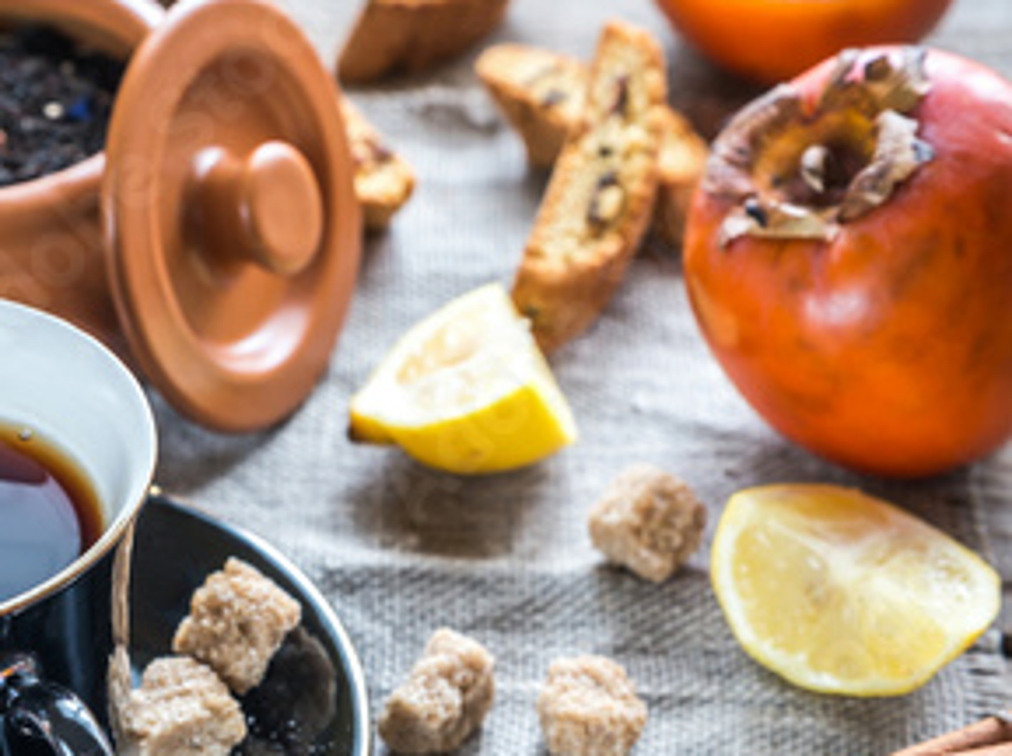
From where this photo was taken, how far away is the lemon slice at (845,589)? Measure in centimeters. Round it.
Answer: 53 centimeters
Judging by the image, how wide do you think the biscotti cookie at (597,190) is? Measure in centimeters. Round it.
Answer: 2 centimeters
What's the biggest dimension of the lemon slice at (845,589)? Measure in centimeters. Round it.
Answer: 5 centimeters
